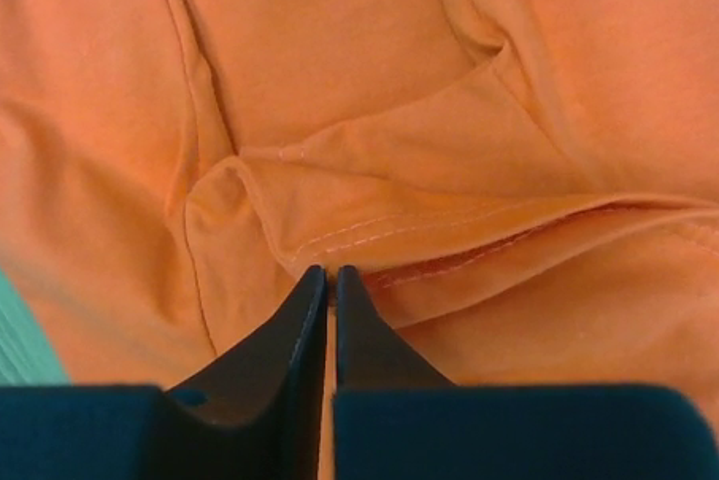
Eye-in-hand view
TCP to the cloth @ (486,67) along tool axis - 5.2 centimeters
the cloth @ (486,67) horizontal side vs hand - Right
